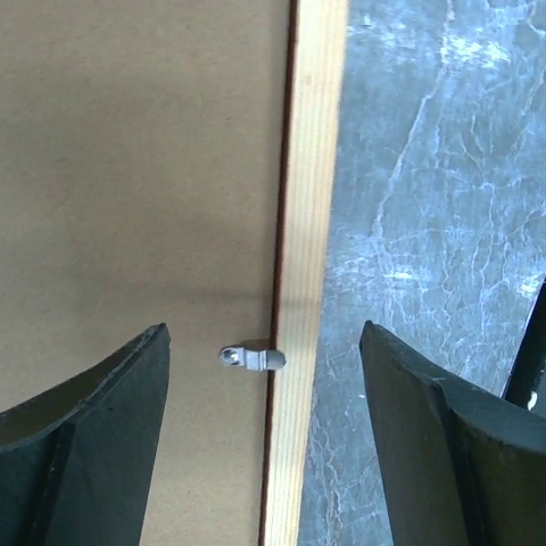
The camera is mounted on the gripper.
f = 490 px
how far forward must the claw go to be level with the clip @ x=251, y=358
6 mm
